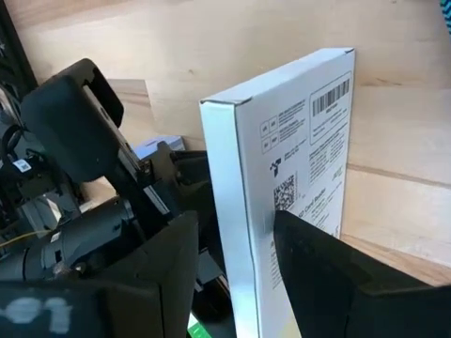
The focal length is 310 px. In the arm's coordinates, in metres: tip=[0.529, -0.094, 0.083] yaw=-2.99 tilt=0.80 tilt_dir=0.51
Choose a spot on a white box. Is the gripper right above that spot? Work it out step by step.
White box: at (289, 178)
Going straight down, the gripper lands at: (337, 146)
Offset right in the picture ≈ 0.007 m, ignoring height (the point only appears left of the landing spot because of the viewpoint)
Offset up in the picture ≈ 0.015 m, ignoring height (the point only appears below the landing spot because of the viewpoint)
Picture right, in the arm's axes = (cos(yaw), sin(yaw)) = (cos(-2.99), sin(-2.99)) = (-0.989, -0.151)
Picture up, in the arm's axes = (-sin(yaw), cos(yaw)) = (0.151, -0.989)
Move = offset right * picture right + offset up * picture up = 0.007 * (-0.989, -0.151) + 0.015 * (0.151, -0.989) = (-0.005, -0.016) m
Goal = tip + move = (0.529, -0.094) + (-0.005, -0.016) = (0.524, -0.110) m
Distance to move = sqrt((-0.005)^2 + (-0.016)^2) = 0.017 m
Lined up (within 0.02 m)? 0.017 < 0.02, so yes
